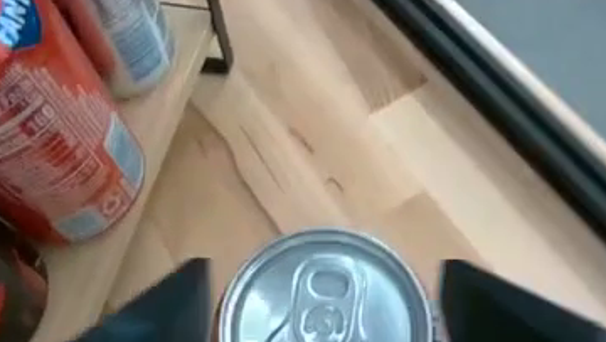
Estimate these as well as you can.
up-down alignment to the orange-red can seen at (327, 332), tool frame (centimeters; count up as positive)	-2.6
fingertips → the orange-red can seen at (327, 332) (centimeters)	3.5
